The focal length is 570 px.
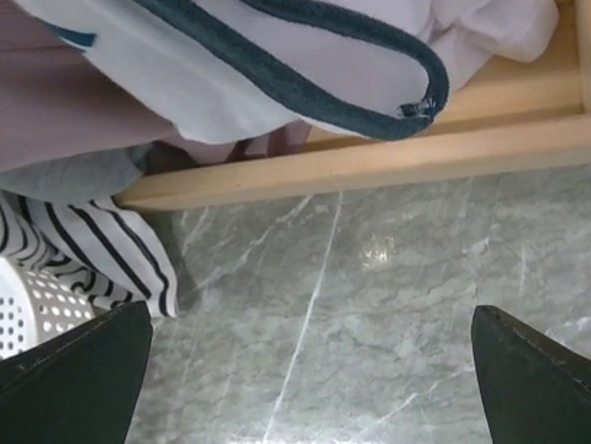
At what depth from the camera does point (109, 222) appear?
39.2cm

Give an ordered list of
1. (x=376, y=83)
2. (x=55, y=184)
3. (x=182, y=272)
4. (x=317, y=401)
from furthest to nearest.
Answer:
1. (x=182, y=272)
2. (x=317, y=401)
3. (x=55, y=184)
4. (x=376, y=83)

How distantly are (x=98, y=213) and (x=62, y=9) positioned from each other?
277mm

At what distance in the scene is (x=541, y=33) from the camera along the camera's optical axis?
1.047 ft

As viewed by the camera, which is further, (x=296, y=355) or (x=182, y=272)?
(x=182, y=272)

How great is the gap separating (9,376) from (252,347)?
0.307 metres

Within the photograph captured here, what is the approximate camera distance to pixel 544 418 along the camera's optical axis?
97 millimetres

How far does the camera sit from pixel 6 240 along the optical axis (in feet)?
1.095

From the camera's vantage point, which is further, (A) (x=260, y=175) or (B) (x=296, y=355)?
(B) (x=296, y=355)

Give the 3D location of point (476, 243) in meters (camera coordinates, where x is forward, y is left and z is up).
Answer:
(0.344, -0.111, -0.013)

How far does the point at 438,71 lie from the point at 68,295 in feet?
1.064

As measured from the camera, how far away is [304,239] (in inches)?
15.23

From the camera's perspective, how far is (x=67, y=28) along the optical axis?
0.136 m

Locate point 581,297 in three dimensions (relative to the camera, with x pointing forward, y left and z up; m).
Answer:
(0.318, -0.166, -0.043)

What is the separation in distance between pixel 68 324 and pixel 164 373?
0.076 metres

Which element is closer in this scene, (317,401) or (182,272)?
(317,401)

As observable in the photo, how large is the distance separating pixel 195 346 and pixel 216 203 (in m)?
0.105

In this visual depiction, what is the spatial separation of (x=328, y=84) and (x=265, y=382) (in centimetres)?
26.6

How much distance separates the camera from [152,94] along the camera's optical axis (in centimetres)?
17.7

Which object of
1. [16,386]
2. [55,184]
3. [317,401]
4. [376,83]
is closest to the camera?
[16,386]

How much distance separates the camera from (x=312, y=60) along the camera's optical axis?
0.549 ft

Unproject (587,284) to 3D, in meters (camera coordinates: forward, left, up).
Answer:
(0.318, -0.169, -0.036)

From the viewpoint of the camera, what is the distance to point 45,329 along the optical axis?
1.188 ft
